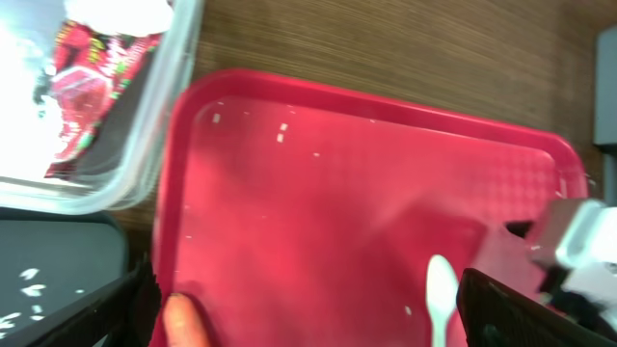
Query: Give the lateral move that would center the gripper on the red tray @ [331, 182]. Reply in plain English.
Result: The left/right displacement of the red tray @ [331, 182] relative to the tool tip is 1.8 centimetres to the right.
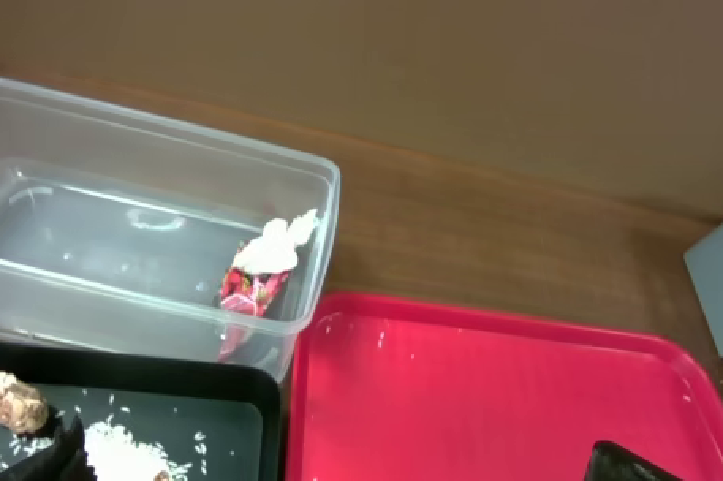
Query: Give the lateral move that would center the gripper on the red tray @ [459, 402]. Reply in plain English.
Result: The left/right displacement of the red tray @ [459, 402] relative to the tool tip is 10.3 centimetres to the right.
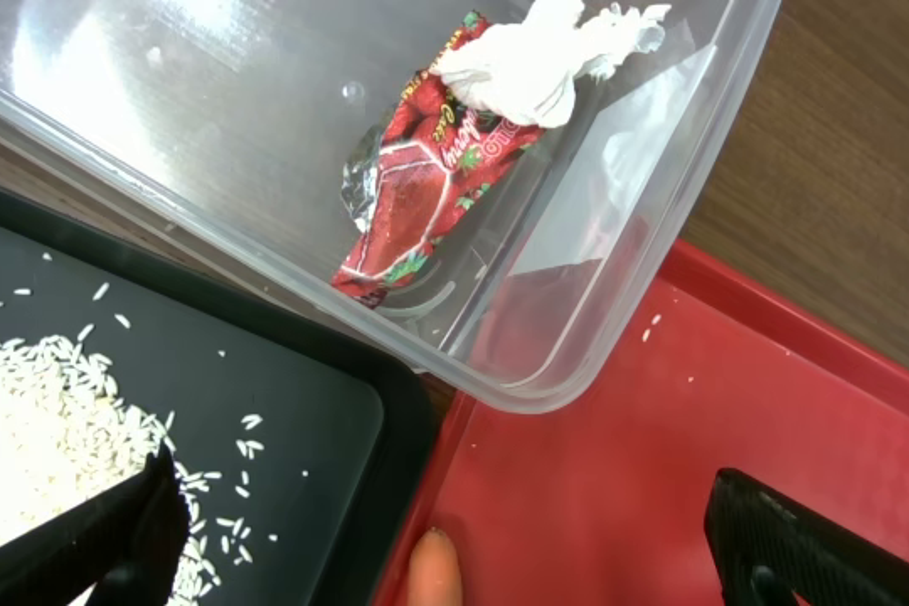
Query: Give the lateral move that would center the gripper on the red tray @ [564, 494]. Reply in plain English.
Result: The left/right displacement of the red tray @ [564, 494] relative to the tool tip is 5.1 centimetres to the right.
